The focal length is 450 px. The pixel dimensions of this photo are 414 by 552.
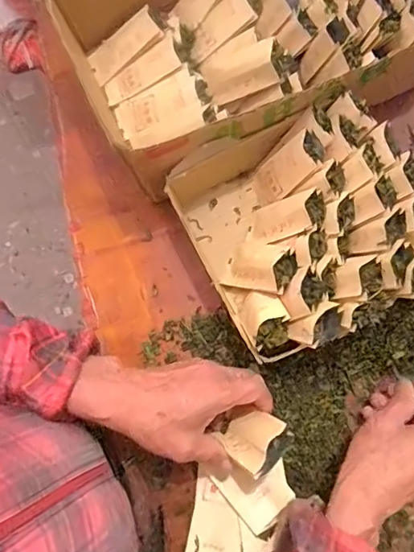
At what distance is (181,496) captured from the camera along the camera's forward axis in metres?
0.486

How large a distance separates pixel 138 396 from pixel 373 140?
32.7 centimetres

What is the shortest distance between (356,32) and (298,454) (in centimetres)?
45.4

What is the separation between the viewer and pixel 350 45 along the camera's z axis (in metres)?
0.446

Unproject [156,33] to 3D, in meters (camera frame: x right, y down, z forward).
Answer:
(-0.061, -0.298, 0.539)

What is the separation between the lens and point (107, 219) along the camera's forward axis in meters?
0.554

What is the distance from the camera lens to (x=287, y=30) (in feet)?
1.593

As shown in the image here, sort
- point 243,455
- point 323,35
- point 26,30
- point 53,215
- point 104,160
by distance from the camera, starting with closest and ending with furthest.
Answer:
point 243,455 < point 323,35 < point 104,160 < point 26,30 < point 53,215

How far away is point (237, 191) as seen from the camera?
536 mm

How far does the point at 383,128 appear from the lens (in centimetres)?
43.1

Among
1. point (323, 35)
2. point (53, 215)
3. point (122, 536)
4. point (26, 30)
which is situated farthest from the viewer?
point (53, 215)

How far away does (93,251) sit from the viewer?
0.553m

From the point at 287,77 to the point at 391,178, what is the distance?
0.164m

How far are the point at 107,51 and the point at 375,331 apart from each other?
47.4 centimetres

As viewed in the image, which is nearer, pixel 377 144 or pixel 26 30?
pixel 377 144

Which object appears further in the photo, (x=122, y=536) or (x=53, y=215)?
(x=53, y=215)

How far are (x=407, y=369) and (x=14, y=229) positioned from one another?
1.310 meters

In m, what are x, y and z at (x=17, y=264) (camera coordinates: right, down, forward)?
(-0.574, -0.042, 1.434)

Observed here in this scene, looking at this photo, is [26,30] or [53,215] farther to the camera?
[53,215]

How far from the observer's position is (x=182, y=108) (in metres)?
0.521

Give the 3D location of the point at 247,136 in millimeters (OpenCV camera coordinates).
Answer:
(44, -151, 469)

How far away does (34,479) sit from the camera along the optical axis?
1.037 ft

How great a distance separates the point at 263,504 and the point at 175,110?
43.6 centimetres
